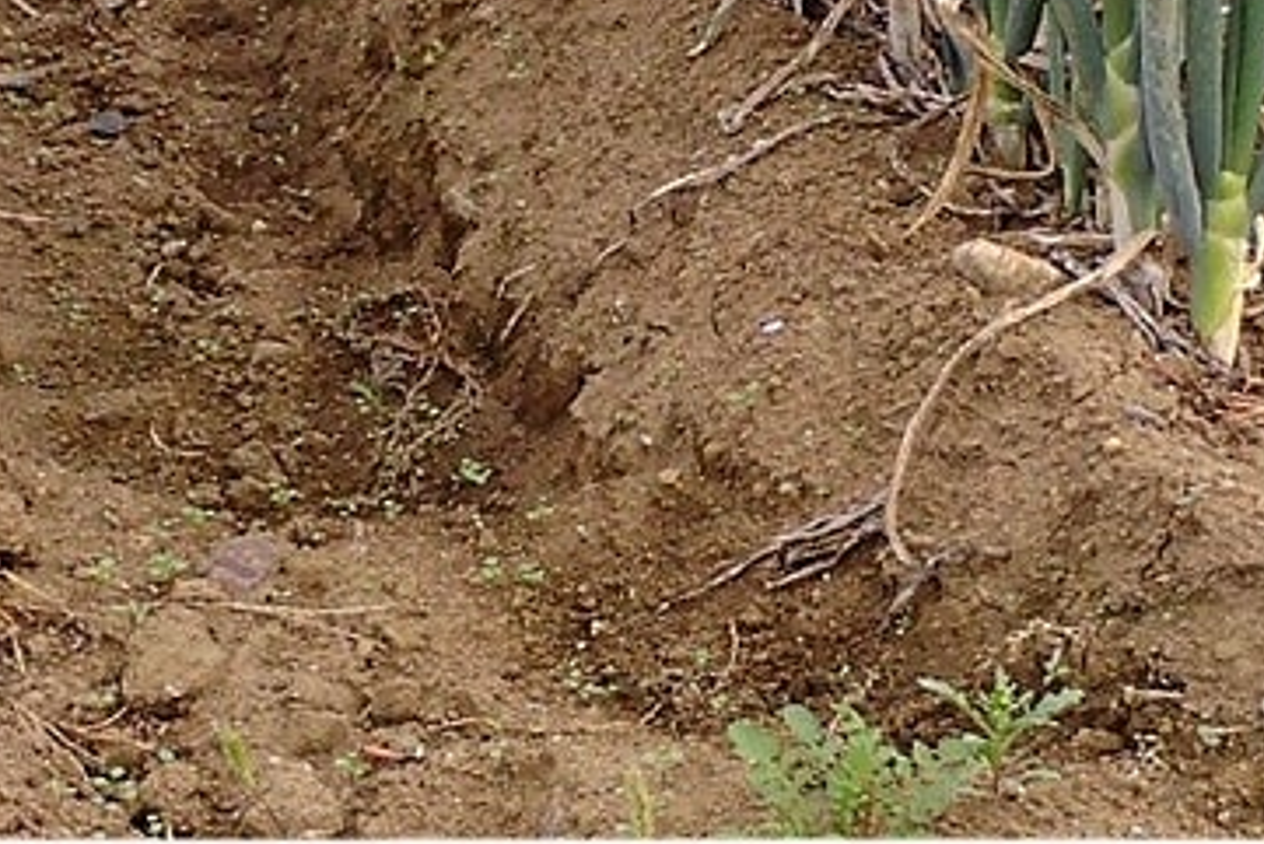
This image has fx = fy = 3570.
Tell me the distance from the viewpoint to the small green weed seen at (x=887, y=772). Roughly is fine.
1.4 metres
